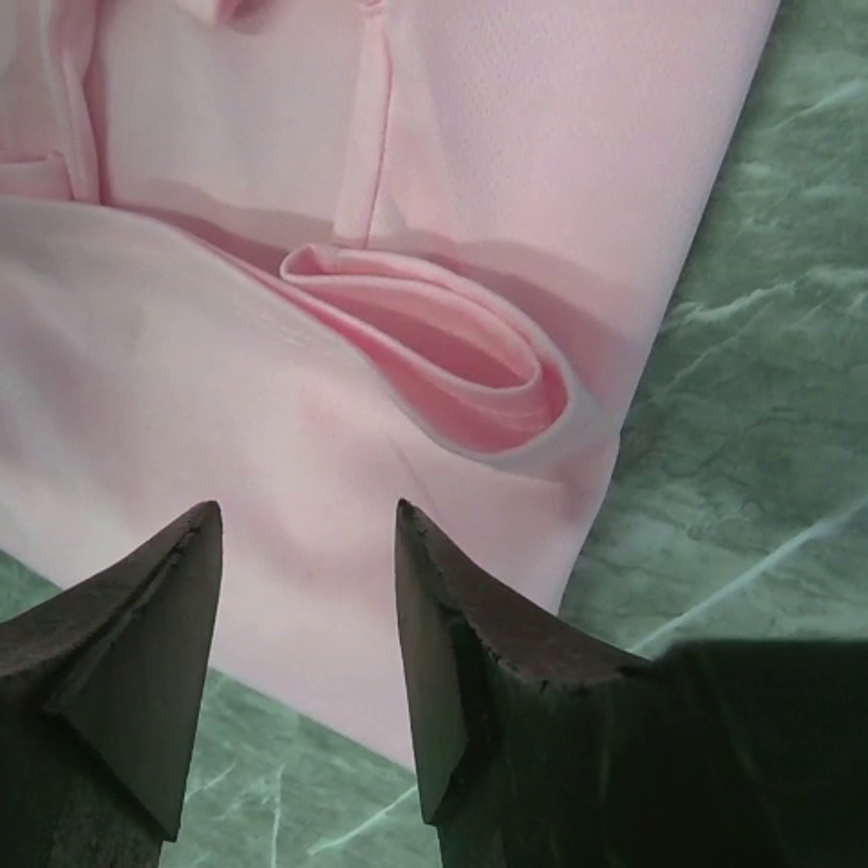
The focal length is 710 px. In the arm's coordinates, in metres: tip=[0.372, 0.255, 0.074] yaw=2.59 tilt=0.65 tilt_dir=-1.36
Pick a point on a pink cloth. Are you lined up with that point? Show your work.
Pink cloth: at (306, 263)
Where the gripper would land, going straight down: (397, 434)
Gap right in the image ≈ -0.025 m
Gap up in the image ≈ 0.043 m
Image right, in the arm's axes = (cos(yaw), sin(yaw)) = (cos(2.59), sin(2.59)) = (-0.852, 0.524)
Image up, in the arm's axes = (-sin(yaw), cos(yaw)) = (-0.524, -0.852)
Move = gap right * image right + gap up * image up = -0.025 * (-0.852, 0.524) + 0.043 * (-0.524, -0.852) = (-0.001, -0.050) m
Goal = tip + move = (0.372, 0.255) + (-0.001, -0.050) = (0.371, 0.205) m
Distance to move = sqrt((-0.001)^2 + (-0.050)^2) = 0.050 m
Lined up (within 0.02 m)? 0.050 >= 0.02, so no
